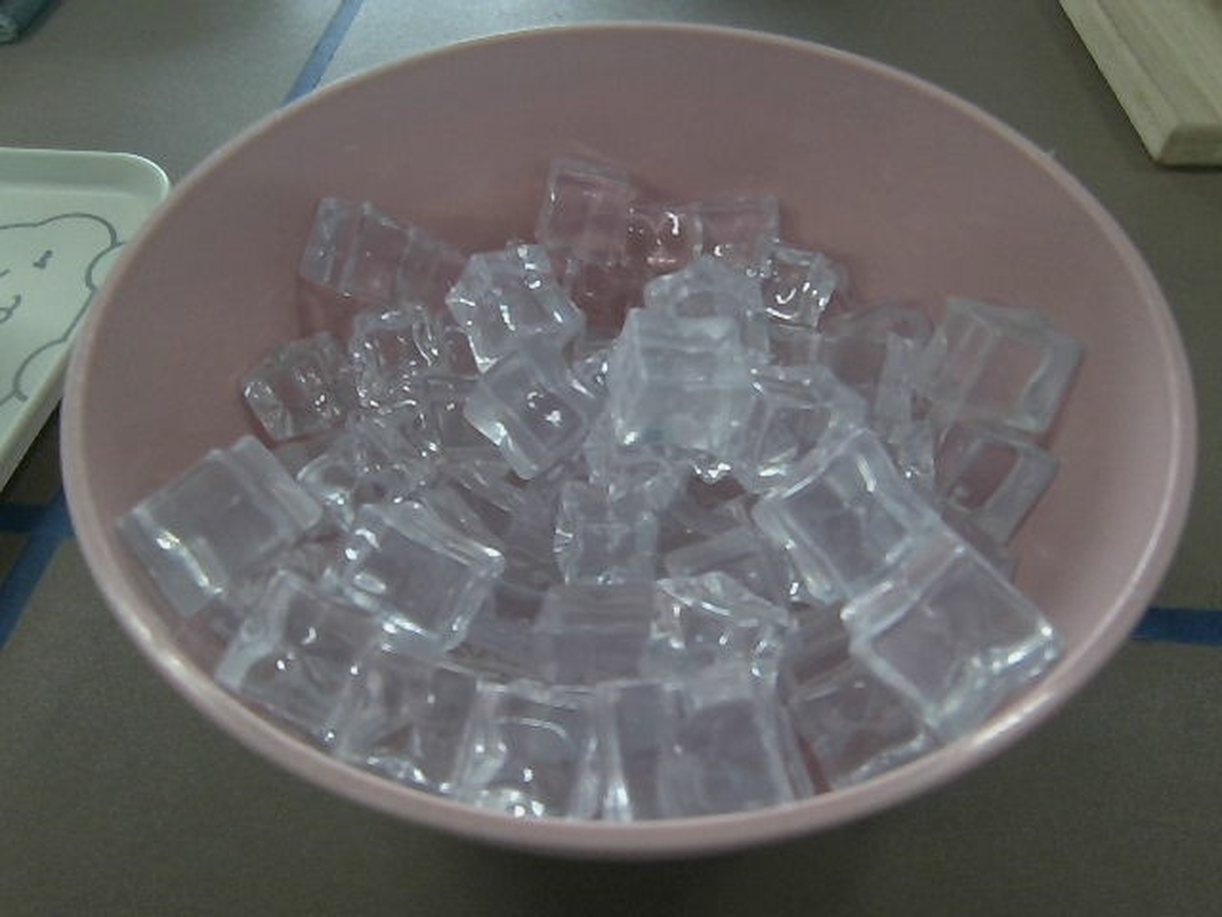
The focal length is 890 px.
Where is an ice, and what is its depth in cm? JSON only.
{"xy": [235, 507], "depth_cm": 15.2}
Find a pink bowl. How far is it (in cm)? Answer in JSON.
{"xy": [898, 180], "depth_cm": 20.8}
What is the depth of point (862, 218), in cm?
21.8
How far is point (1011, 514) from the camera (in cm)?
18.2
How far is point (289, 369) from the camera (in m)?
0.203
